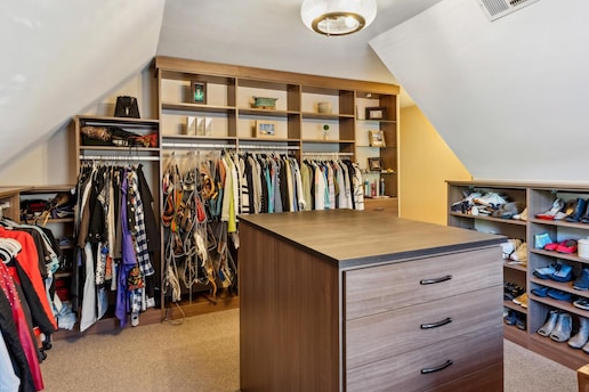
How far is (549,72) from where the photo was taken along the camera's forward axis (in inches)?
83.7

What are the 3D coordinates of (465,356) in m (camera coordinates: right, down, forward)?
(0.66, 0.61, 1.41)

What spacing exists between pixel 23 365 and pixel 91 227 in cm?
177

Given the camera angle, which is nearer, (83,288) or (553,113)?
(553,113)

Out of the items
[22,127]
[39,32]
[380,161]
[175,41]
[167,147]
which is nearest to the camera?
[39,32]

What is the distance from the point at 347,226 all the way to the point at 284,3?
5.16 ft

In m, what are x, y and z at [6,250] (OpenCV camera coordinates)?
(-1.20, 0.22, 1.62)

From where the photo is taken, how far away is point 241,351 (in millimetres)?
2166

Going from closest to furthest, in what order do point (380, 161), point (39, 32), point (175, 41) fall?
point (39, 32) < point (175, 41) < point (380, 161)

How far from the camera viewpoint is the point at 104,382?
2418 mm

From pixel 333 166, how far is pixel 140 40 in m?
2.16

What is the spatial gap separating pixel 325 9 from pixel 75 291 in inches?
107

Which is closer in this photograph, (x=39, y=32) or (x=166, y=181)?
(x=39, y=32)

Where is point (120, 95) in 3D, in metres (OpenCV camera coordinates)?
(-1.60, -0.94, 3.48)

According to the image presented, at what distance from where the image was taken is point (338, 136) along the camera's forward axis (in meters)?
4.36

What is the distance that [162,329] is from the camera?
125 inches

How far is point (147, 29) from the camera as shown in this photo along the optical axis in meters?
2.47

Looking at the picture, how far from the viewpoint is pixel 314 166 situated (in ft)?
12.6

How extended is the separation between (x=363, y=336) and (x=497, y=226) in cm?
259

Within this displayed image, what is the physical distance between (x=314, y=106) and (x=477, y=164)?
190 cm

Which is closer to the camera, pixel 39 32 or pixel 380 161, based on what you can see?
pixel 39 32

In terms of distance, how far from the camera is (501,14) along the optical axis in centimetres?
206

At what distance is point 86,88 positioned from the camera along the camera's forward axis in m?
2.56
